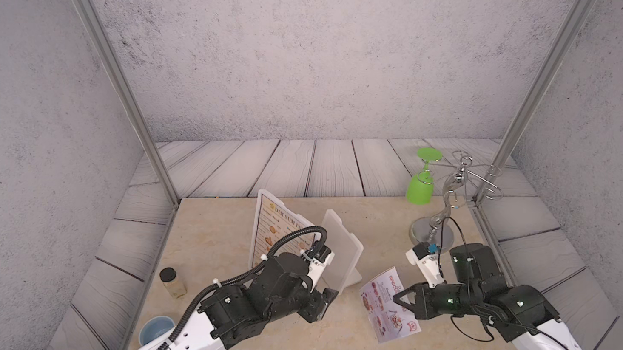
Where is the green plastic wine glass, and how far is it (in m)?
(420, 187), 1.024 m
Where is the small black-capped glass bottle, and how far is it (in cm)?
(168, 275), 91.0 cm
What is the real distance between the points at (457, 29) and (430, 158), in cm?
33.4
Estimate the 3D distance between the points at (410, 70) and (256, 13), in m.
0.442
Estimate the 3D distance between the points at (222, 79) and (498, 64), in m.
0.778
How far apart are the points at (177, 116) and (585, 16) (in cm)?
112.2
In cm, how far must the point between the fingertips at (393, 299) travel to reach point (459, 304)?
15.0
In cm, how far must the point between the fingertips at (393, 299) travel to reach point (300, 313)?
22.1
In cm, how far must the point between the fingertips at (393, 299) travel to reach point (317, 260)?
23.2
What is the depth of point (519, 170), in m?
1.041
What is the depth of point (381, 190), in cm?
125.4
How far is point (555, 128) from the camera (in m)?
0.889
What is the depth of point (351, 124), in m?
1.040
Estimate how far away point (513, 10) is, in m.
0.797
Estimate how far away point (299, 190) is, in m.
1.247
